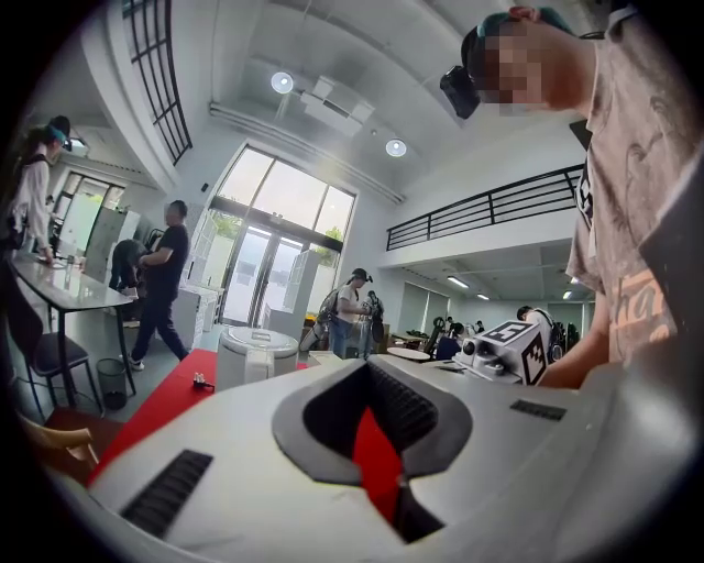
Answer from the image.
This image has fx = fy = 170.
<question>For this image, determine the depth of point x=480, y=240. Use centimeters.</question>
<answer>227.1</answer>
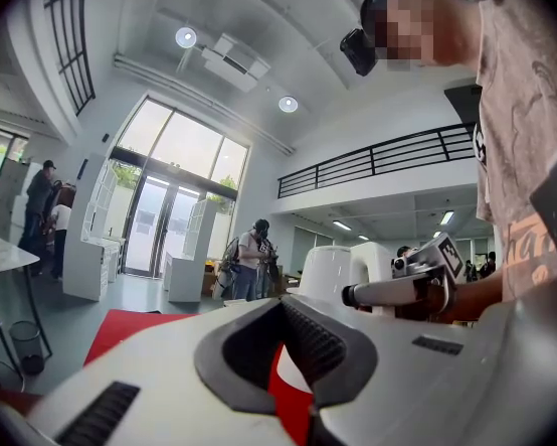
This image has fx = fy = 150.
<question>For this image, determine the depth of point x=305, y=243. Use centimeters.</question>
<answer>546.0</answer>
